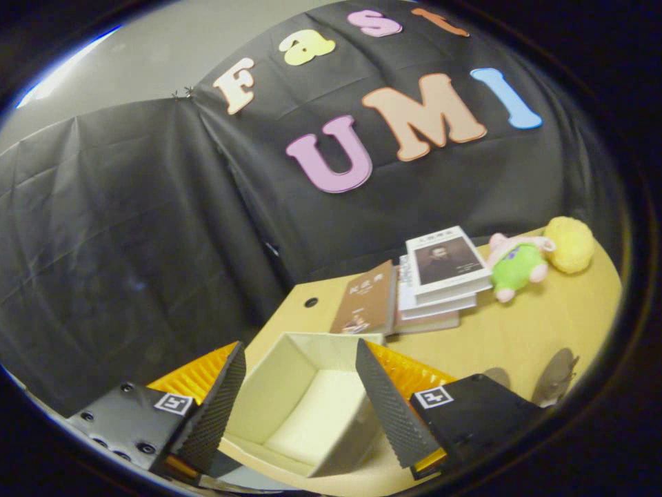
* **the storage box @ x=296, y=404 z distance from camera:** 14.2 inches
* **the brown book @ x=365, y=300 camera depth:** 22.1 inches
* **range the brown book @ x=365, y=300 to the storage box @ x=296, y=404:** 13.1 inches
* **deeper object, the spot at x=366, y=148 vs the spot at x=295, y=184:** the spot at x=295, y=184
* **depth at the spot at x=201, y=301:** 29.6 inches
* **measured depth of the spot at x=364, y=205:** 34.4 inches
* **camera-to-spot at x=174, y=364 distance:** 21.9 inches
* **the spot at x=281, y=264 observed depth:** 43.0 inches
